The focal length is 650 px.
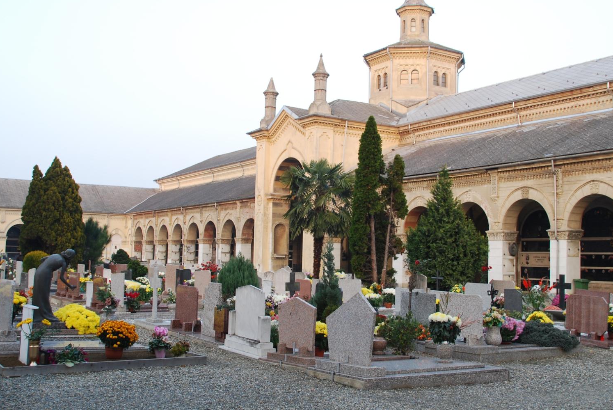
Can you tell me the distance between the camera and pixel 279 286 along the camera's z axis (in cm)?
2181

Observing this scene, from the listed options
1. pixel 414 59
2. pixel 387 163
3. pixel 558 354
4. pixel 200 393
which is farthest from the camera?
pixel 414 59

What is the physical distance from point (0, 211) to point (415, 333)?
50.2 metres

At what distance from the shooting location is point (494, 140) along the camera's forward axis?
2739cm

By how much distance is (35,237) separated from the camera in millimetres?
37005

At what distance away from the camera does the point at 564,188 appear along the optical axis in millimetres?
22125

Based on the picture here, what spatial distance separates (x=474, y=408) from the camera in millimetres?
7749

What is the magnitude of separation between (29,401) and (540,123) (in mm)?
23605

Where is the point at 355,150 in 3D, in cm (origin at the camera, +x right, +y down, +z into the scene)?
(252, -276, 3314)

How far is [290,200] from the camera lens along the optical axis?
1156 inches

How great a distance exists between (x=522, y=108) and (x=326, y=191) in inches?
361

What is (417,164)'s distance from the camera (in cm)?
2925

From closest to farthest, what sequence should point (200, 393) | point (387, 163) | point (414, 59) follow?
point (200, 393)
point (387, 163)
point (414, 59)

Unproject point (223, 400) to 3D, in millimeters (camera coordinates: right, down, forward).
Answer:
(-1015, 2394, 8087)

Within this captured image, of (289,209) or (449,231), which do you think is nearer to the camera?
(449,231)

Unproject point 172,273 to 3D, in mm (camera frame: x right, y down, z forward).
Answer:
(-4900, 2518, 24303)

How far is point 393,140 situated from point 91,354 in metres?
25.1

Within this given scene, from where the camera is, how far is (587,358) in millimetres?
12110

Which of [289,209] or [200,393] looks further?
[289,209]

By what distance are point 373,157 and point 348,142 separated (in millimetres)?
8933

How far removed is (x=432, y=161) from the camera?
2846 cm

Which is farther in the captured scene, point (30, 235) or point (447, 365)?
point (30, 235)

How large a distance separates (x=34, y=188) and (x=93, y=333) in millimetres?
28316
